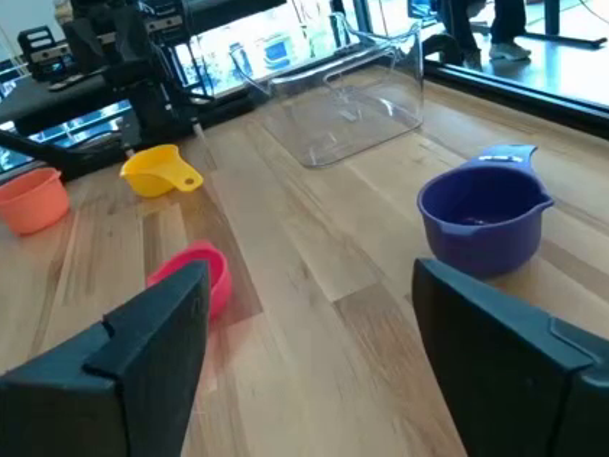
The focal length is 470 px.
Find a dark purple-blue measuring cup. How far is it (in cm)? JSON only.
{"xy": [483, 203], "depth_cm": 33.4}
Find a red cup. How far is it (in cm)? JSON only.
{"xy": [220, 285], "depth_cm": 33.4}
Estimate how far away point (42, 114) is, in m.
1.04
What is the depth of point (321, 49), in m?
0.74
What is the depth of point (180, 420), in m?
0.08
